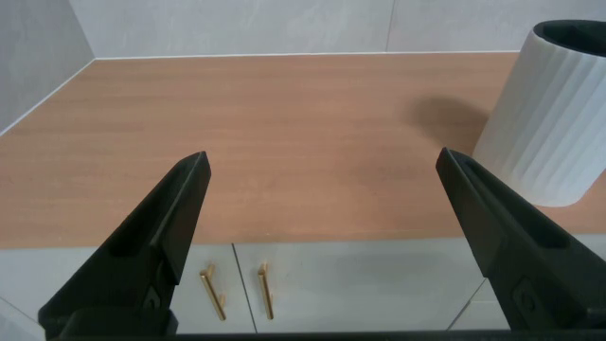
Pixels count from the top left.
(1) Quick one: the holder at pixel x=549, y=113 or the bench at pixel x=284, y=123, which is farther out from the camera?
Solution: The bench.
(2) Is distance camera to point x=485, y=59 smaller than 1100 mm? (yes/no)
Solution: Yes.
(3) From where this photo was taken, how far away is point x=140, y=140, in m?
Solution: 0.516 m.
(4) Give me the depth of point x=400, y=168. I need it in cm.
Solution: 46.2 cm.
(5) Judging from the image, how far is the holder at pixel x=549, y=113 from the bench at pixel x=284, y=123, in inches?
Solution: 14.8 in.
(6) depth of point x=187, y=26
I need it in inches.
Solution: 29.2 in.
